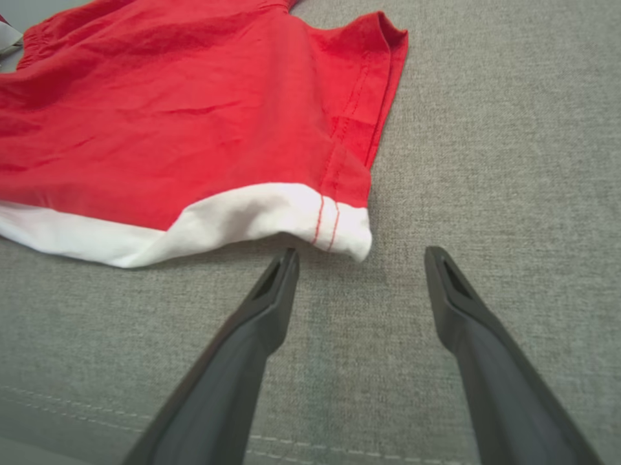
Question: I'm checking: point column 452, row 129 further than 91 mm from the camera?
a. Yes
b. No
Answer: a.

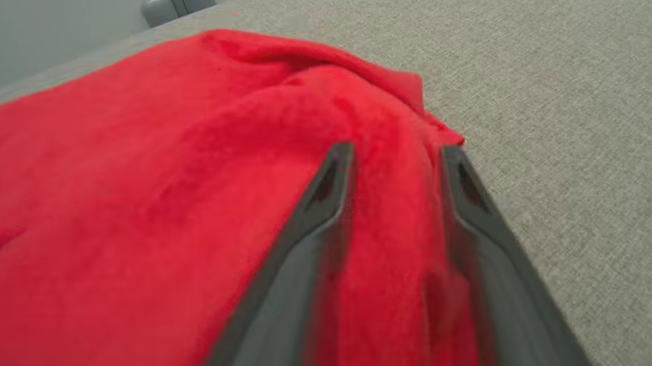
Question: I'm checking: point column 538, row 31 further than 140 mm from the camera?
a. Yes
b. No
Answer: a.

